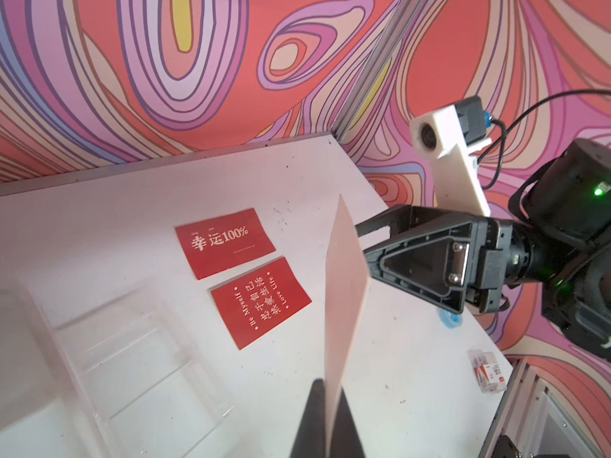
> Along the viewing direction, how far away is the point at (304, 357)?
The point at (304, 357) sits about 45.9 centimetres away.
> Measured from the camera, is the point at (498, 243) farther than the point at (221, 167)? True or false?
false
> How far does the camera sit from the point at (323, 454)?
I'd estimate 6.4 centimetres.
